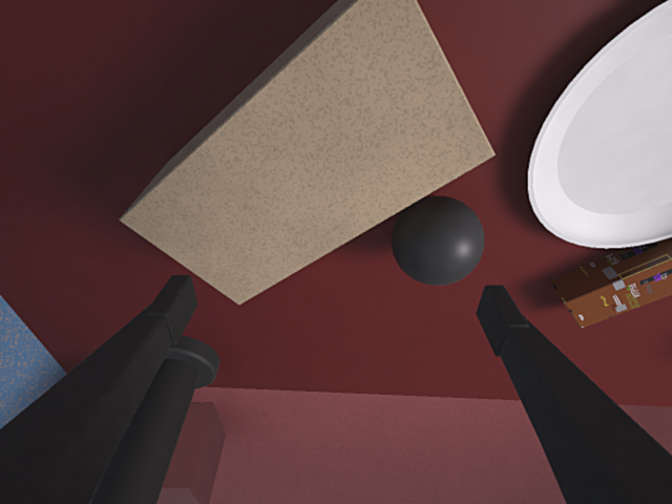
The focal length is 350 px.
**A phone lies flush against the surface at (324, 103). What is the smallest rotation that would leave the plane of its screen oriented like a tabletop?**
0°

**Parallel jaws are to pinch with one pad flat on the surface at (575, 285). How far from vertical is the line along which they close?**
90°

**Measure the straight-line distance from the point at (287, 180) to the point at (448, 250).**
11.5 centimeters

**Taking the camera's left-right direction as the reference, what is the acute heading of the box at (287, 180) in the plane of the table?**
38°

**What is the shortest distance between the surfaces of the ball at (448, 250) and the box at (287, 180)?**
3.2 centimeters

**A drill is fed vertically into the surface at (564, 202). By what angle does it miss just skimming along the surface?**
69°

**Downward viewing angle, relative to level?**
50°

